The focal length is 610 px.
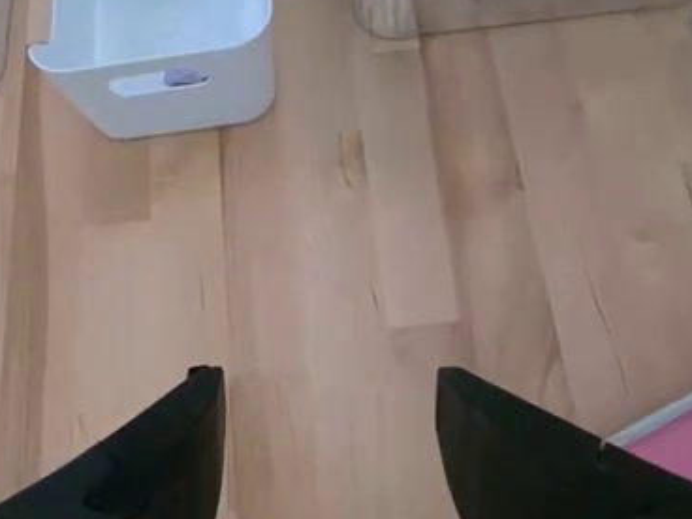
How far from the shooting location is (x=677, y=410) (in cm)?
32.6

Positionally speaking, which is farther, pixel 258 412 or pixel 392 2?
pixel 392 2

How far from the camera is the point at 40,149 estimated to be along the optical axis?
395 mm

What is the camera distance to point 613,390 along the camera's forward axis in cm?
34.1

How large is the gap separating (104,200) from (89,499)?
355 millimetres

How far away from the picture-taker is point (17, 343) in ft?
1.138

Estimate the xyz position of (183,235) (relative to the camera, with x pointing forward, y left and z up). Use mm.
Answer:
(372, 102, 15)

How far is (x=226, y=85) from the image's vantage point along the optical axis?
1.168ft

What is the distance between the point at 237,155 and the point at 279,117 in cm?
3.8

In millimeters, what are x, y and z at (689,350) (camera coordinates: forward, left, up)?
(349, -185, -50)

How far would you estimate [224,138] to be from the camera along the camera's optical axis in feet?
1.305

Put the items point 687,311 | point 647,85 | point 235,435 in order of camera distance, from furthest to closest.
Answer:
point 647,85 → point 687,311 → point 235,435

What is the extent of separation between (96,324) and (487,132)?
0.885 feet

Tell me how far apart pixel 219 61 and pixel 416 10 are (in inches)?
6.50

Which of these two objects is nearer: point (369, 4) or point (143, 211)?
point (143, 211)

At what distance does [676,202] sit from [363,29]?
22.5cm

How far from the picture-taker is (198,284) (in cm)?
36.1

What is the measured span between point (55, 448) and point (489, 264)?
0.272m

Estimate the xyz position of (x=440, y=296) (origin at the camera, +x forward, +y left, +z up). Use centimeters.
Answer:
(35.9, -5.3, -2.2)

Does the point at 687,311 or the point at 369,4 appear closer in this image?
the point at 687,311

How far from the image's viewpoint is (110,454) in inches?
2.67

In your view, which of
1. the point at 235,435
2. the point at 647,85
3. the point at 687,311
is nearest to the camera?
the point at 235,435

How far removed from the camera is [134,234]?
373 mm
